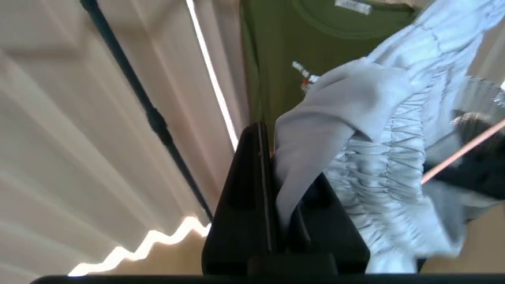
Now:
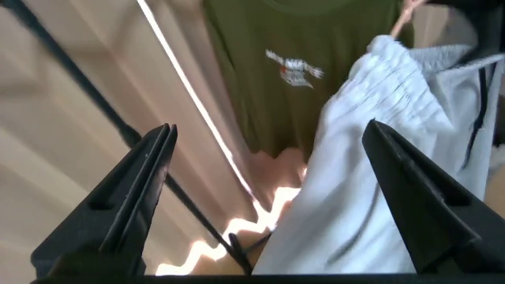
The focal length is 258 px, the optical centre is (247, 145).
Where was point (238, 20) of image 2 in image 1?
[273, 27]
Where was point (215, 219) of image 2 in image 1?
[211, 200]
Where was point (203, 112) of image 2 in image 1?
[221, 102]
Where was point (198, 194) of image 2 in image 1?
[200, 174]
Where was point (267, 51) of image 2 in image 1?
[294, 62]
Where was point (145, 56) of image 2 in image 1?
[179, 42]
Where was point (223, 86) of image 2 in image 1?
[245, 81]
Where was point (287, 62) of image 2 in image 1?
[312, 78]
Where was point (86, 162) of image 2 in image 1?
[105, 127]
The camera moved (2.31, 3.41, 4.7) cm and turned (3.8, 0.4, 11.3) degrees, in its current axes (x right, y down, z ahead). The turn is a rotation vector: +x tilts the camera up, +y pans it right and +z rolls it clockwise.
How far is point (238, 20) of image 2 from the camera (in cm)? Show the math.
Match in image 1: (273, 27)
Lens distortion: small
Corrected for the turn = (273, 27) rotated by (-3.8, -0.4, -11.3) degrees = (249, 45)
Shift in y = 45 - 20 = 25 px
Pixels from centre = 45 - 145 = -100 px
Depth = (focal length × move down - pixels from centre × move ahead) / shift = (258 × 3.41 - (-100) × 4.7) / 25 = (879.78 - (-470)) / 25 = 1349.78 / 25 = 54.0 cm
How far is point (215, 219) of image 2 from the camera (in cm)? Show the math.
Match in image 1: (211, 200)
Lens distortion: small
Corrected for the turn = (211, 200) rotated by (-3.8, -0.4, -11.3) degrees = (222, 224)
Shift in x = 222 - 215 = 7 px, too small to triangulate
Depth by eye ≈ 114.7 cm
